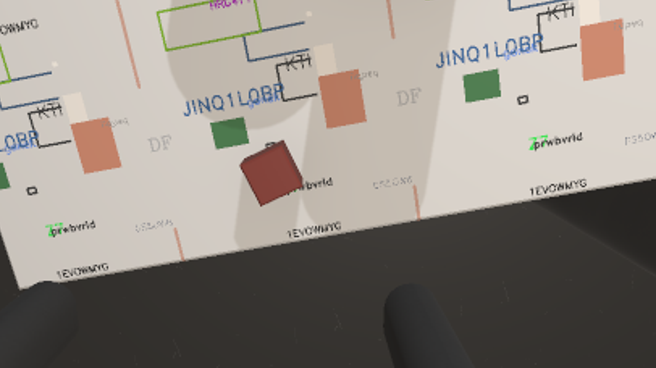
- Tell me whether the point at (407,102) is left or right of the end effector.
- right
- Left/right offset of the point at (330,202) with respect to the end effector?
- 3.1 centimetres right
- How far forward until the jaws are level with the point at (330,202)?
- 21.8 centimetres
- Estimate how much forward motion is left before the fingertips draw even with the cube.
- 19.2 centimetres
